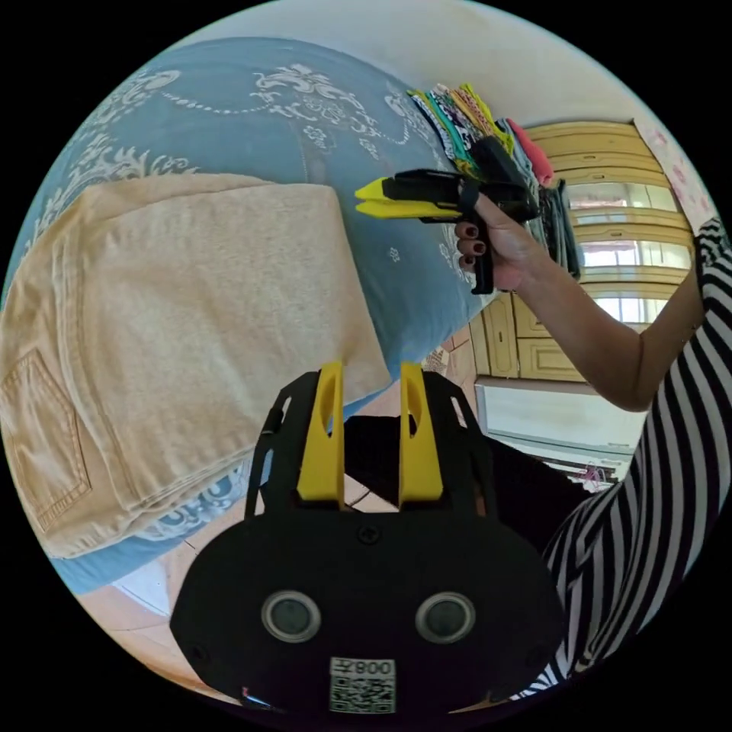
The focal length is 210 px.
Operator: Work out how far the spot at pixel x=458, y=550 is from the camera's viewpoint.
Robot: 4.2 cm
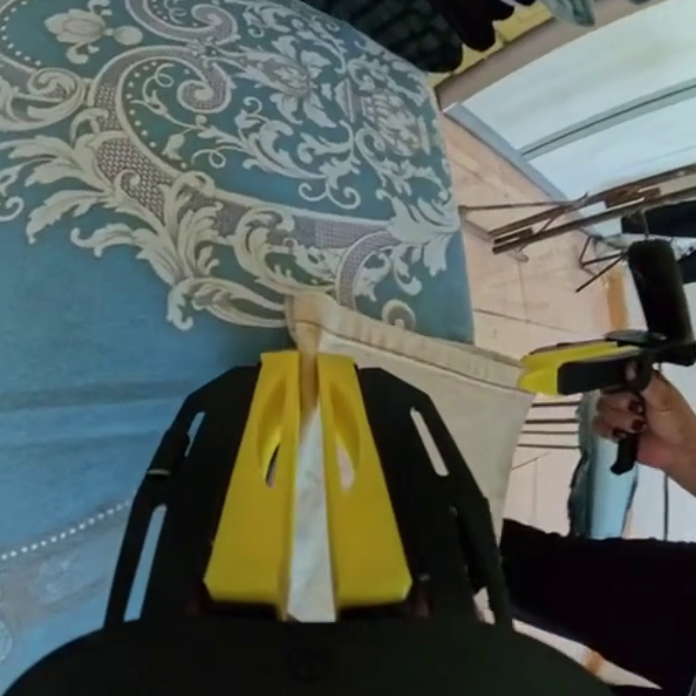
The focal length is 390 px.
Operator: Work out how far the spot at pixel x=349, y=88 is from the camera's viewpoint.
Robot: 29.6 cm
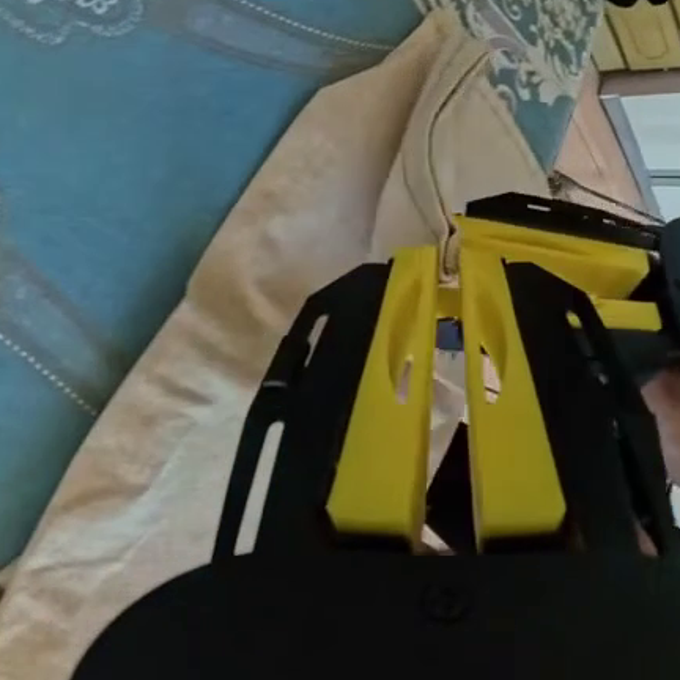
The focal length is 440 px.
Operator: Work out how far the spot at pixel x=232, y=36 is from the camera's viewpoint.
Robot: 21.2 cm
